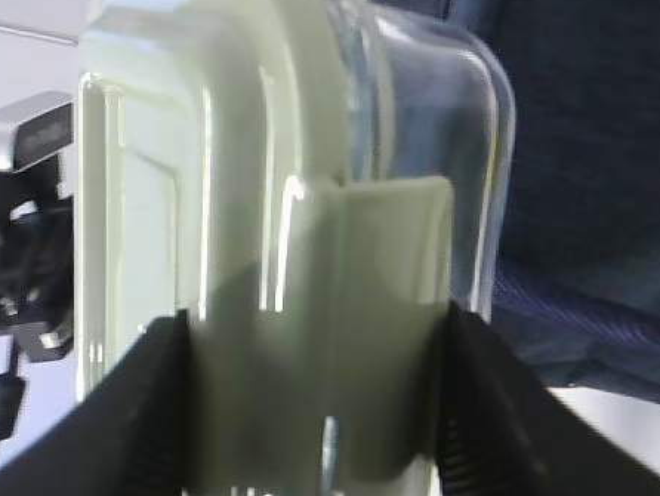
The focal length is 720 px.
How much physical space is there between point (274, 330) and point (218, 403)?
0.015m

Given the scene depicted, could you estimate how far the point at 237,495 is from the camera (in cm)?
10.5

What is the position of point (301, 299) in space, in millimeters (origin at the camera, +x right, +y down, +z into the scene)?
(-4, 7, 96)

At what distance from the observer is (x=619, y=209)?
245mm

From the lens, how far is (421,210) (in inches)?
3.87

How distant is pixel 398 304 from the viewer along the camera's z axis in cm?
10.0

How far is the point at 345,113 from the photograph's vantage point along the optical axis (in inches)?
3.76

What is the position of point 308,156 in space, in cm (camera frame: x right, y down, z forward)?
(-0.3, -1.2, 9.2)

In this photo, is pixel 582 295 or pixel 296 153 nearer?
pixel 296 153

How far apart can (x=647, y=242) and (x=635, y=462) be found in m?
0.190

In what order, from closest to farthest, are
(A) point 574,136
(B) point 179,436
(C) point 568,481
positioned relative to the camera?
(C) point 568,481
(B) point 179,436
(A) point 574,136

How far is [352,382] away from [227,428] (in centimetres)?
1.9

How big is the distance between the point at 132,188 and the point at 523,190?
15.3 centimetres

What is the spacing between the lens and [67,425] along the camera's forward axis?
83 millimetres

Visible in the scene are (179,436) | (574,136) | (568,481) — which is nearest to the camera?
(568,481)

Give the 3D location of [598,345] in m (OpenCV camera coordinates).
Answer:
(0.102, 0.037, 0.281)

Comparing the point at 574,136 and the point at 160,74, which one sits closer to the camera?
the point at 160,74

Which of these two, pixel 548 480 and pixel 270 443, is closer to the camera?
pixel 548 480

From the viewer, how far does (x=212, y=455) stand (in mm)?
106

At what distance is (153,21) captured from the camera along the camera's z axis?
11.2 centimetres

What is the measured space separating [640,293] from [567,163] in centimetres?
5.4

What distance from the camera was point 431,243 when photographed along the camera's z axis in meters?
0.101

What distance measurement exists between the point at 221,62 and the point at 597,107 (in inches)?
6.79
